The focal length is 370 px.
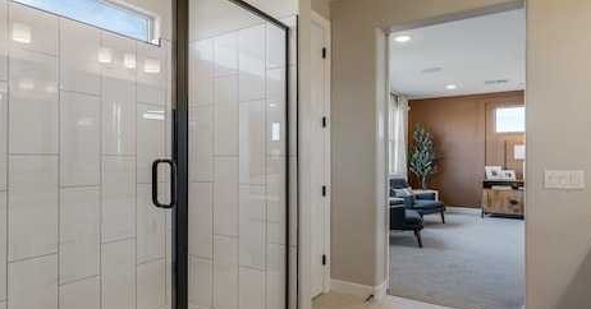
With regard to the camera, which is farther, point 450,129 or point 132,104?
point 450,129

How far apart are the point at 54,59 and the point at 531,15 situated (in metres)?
3.02

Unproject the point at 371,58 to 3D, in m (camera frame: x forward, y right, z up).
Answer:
(3.10, 0.64, 0.81)

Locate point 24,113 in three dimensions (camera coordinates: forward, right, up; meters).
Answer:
(2.08, -1.51, 0.23)

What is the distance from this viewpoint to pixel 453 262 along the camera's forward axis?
13.4ft

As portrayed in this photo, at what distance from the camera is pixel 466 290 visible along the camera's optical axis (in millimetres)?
3193

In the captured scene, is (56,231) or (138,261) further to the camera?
(138,261)

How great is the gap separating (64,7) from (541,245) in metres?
3.37

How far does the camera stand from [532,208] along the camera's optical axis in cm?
240

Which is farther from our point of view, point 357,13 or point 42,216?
point 357,13

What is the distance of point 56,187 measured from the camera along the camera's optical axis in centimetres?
220

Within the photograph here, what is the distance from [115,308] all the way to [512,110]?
25.5 ft

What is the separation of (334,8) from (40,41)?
7.36ft

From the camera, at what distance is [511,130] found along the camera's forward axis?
292 inches

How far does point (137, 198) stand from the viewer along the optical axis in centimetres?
260

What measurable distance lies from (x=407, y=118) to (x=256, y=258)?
6.87 metres

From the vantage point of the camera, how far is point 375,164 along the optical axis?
3.07m

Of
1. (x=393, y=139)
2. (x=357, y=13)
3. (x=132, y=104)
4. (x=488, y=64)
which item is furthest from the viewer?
(x=393, y=139)

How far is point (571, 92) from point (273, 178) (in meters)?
1.98

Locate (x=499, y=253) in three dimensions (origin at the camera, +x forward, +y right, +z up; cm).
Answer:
(447, 255, -124)

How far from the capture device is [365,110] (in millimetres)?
3121

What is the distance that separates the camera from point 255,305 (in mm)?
2390

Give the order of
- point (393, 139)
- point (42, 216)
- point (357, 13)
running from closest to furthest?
point (42, 216)
point (357, 13)
point (393, 139)
